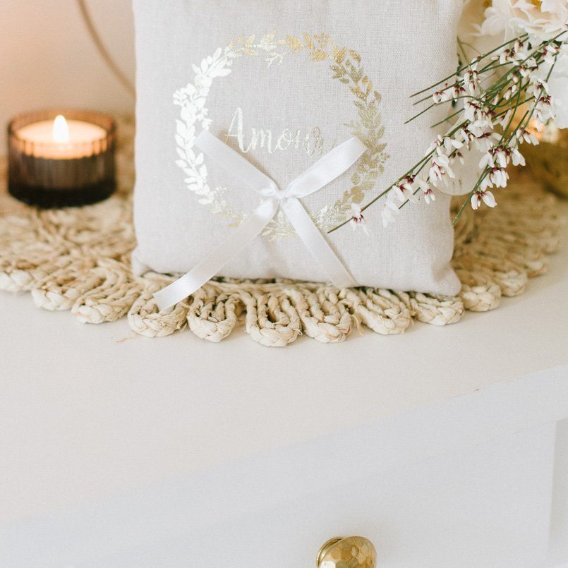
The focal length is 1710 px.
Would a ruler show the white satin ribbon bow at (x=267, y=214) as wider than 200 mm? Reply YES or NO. NO
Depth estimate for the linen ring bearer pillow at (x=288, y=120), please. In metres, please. 0.883 m
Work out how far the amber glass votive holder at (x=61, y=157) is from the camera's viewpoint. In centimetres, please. 102.1 cm
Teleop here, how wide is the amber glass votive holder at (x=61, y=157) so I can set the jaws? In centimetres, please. 6.4 cm
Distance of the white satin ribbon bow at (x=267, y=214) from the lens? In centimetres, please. 89.2 cm
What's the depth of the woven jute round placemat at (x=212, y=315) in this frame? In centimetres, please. 88.7 cm
